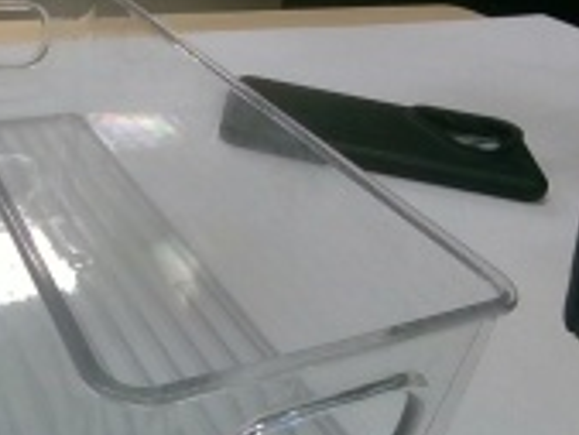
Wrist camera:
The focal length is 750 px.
Q: The case at pixel column 388, row 138 vs the bin at pixel column 323, row 203: is the first one farther from the camera? (Y/N)
A: Y
Q: How far from the camera would you say the spot at column 553, row 63 is? Round it.
A: 24 in
Q: Camera distance of the spot at column 467, row 306? Round it.
A: 6 in
Q: Not the pixel distance, the real one: how far is the bin at pixel column 323, row 203 from the case at pixel column 388, row 138? Round it.
A: 7 in
Q: Is the spot at column 440, row 323 more than 10 in from where the picture was taken? (Y/N)
A: N
